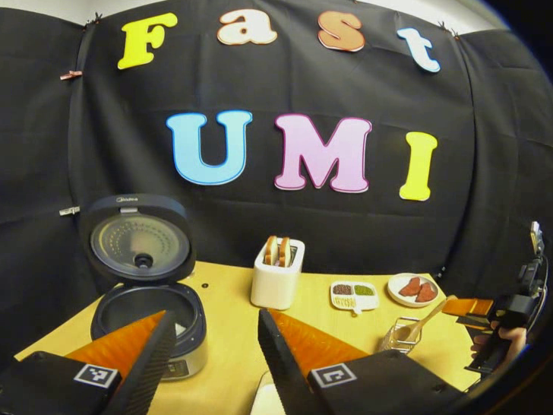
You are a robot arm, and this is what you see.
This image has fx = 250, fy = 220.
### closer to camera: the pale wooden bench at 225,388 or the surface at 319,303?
pale wooden bench at 225,388

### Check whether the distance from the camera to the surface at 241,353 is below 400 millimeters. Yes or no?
No.

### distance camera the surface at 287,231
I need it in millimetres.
964

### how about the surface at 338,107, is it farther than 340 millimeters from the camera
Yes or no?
Yes.

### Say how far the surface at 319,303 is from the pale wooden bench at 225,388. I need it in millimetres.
420

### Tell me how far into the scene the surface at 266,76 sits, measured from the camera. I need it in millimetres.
797

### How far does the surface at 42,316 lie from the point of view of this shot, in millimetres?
570

